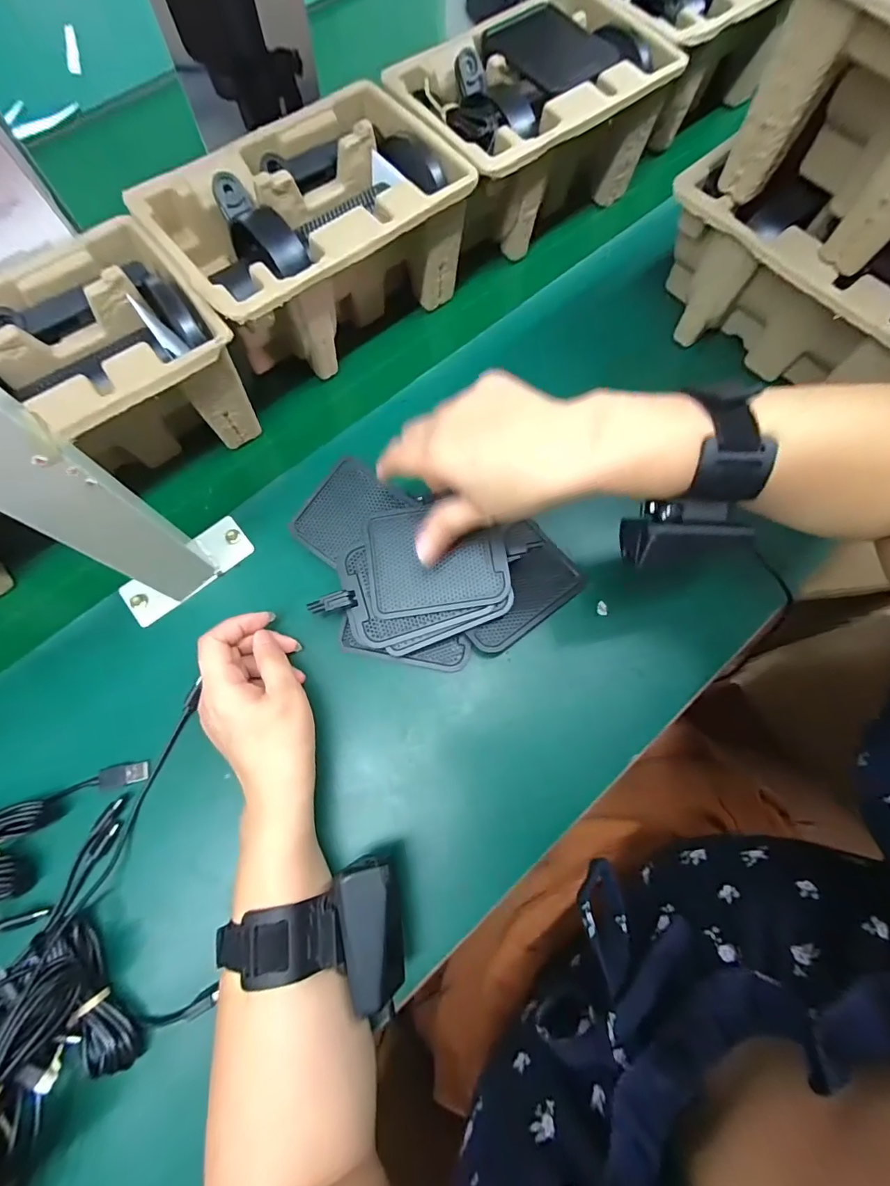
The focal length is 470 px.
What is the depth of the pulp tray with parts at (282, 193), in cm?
39.8
